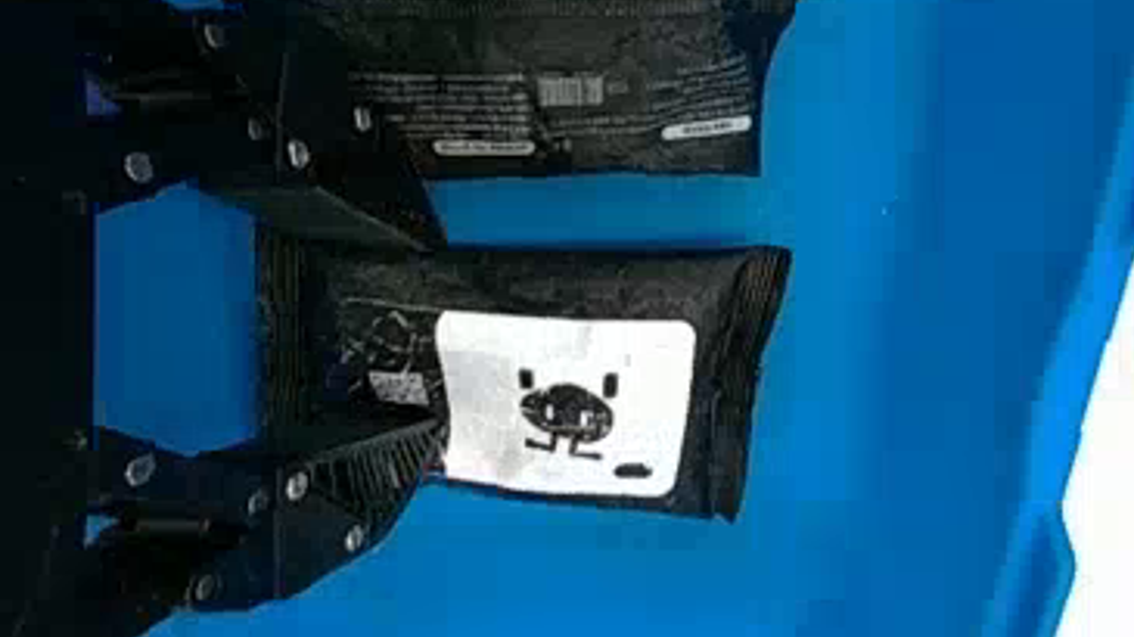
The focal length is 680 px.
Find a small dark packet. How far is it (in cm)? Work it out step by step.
Location: (579, 355)
Edges: (519, 496), (525, 254)
Size in the image = √((525 - 519)² + (496 - 254)²) = 242 px
Physical size ≈ 7.0 cm
Distance from the camera = focal length × physical size / size in the image = 680 × 7.0 / 242 = 19.7 cm
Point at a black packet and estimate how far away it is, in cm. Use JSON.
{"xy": [570, 63], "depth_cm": 16.0}
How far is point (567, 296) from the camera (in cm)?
18.0
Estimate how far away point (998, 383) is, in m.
0.18
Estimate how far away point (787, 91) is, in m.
0.19
